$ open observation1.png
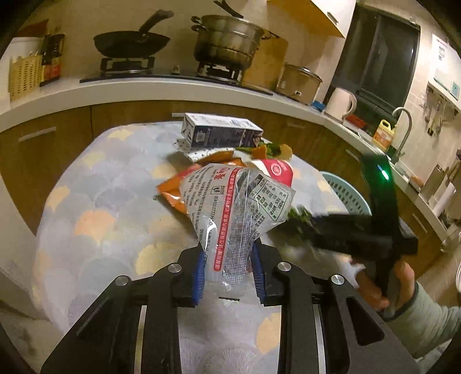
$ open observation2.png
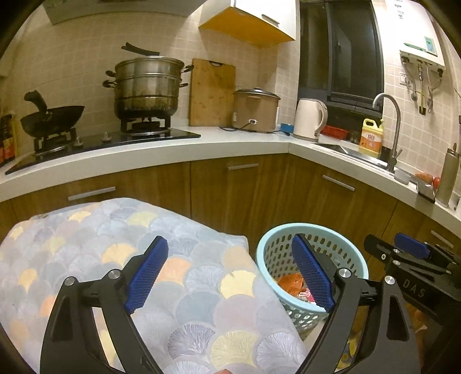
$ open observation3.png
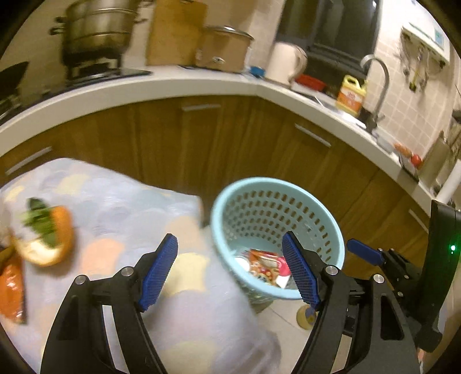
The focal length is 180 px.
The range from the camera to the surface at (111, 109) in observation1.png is 337mm.
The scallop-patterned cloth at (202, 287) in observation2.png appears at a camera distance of 201mm.
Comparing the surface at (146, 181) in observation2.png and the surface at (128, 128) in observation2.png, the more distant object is the surface at (128, 128) in observation2.png.
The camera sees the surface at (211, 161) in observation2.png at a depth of 549mm.
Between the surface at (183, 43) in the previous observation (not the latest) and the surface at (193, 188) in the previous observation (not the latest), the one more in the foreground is the surface at (193, 188) in the previous observation (not the latest).
